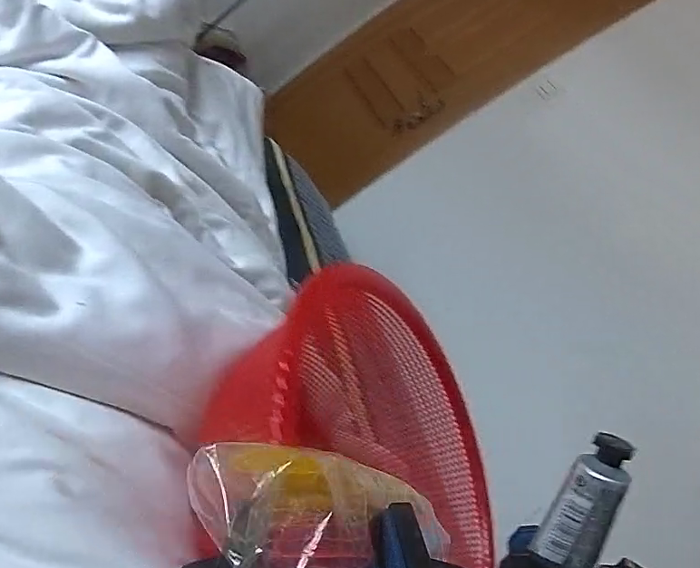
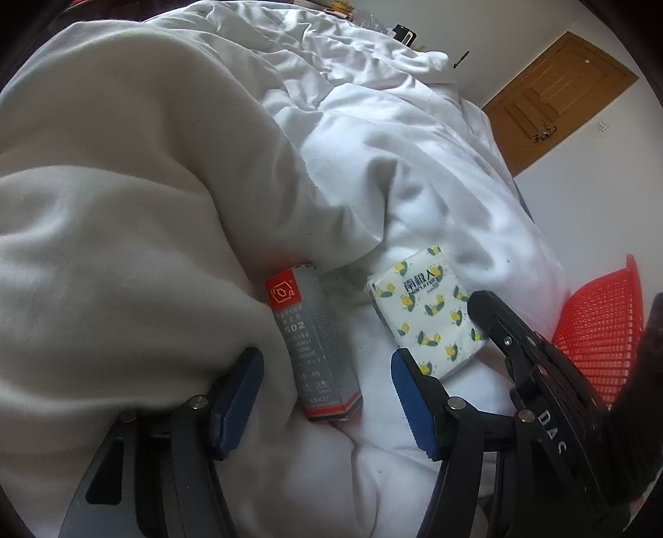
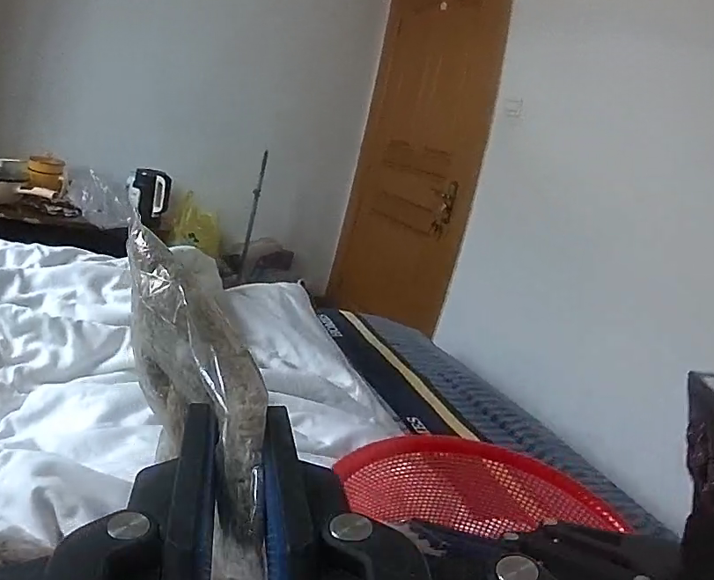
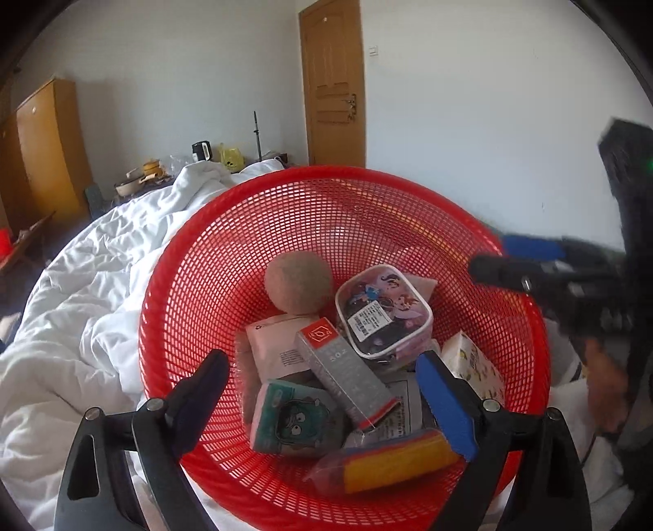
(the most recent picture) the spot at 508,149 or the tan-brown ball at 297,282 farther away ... spot at 508,149
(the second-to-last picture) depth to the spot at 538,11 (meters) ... 1.87
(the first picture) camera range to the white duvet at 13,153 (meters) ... 0.41
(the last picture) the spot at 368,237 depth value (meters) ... 0.30
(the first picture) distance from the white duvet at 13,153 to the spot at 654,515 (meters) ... 1.58
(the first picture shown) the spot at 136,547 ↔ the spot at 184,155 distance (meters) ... 0.57
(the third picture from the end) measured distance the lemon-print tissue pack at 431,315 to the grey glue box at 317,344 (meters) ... 0.07
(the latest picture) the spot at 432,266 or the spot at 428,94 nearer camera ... spot at 432,266
